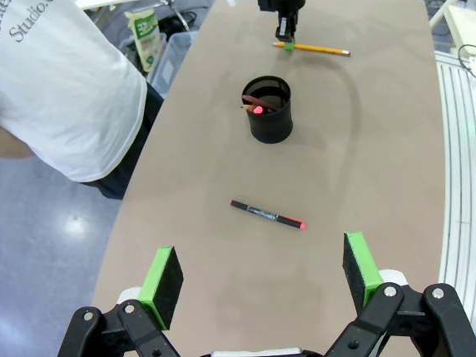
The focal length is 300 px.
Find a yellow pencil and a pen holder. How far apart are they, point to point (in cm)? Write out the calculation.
Yellow pencil: at (341, 52), depth ~ 63.4 cm
Pen holder: at (270, 127), depth ~ 52.2 cm
Offset across the image ~ 25.1 cm
Depth offset = 63.4 - 52.2 = 11.2 cm
Straight-line distance = sqrt(offset across the image**2 + depth offset**2) = sqrt(25.1**2 + 11.2**2) = 27.5 cm
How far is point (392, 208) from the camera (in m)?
0.489
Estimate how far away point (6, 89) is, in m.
0.428
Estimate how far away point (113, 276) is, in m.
0.501
